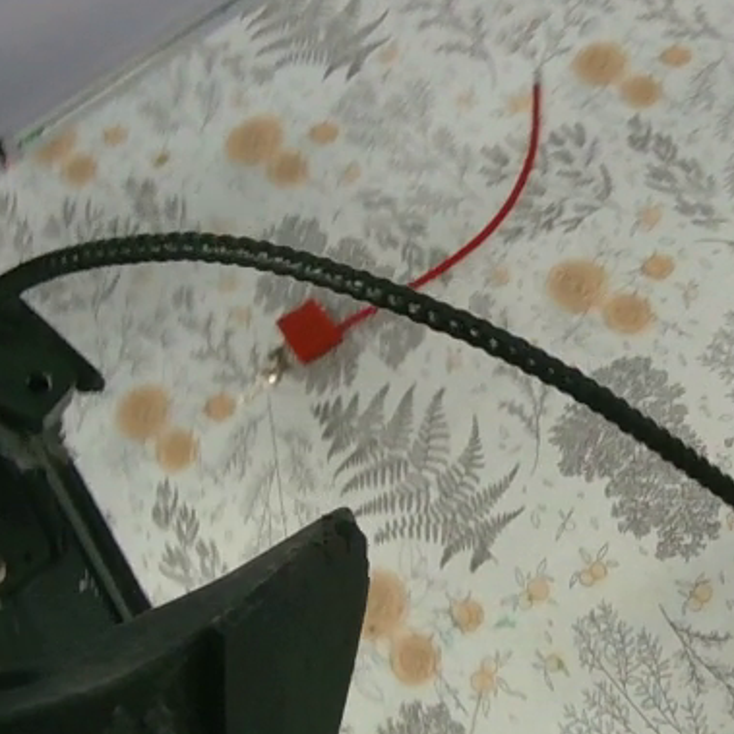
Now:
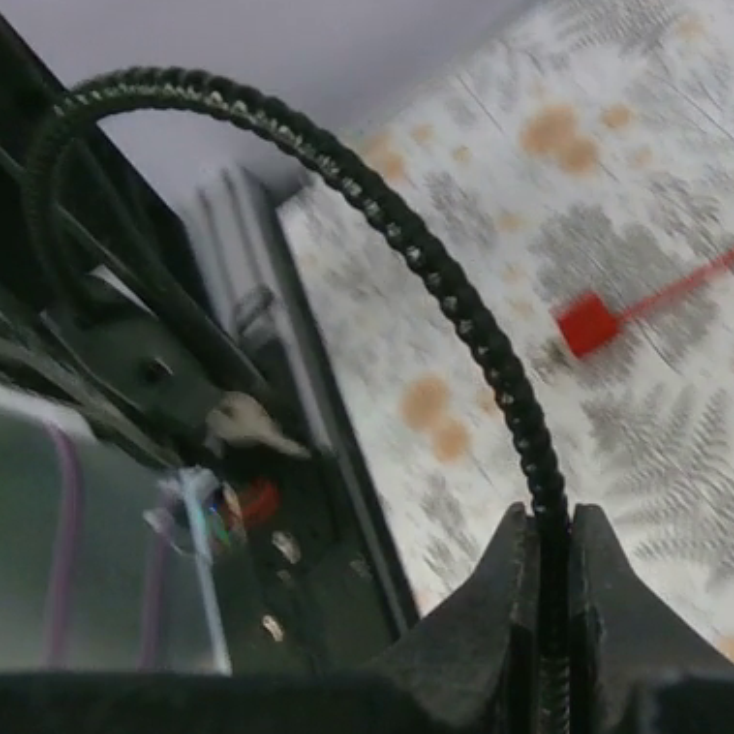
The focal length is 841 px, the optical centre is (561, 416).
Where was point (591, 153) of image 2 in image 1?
[301, 167]
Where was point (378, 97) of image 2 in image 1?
[59, 95]
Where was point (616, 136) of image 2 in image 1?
[325, 152]
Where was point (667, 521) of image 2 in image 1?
[401, 508]
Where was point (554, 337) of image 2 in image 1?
[280, 345]
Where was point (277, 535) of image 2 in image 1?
out of view
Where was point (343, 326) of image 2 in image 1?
hidden
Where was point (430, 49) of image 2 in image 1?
[114, 45]
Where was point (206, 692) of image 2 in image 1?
on the gripper
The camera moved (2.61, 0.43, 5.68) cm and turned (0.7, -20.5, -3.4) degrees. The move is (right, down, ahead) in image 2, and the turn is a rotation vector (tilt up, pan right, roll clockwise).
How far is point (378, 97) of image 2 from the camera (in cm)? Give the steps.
Same point in image 1: (59, 95)
Lens distortion: too large to triangulate
Estimated depth ~ 77.8 cm
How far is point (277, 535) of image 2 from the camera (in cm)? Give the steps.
Same point in image 1: out of view, so can't triangulate
Estimated depth ~ 57.2 cm
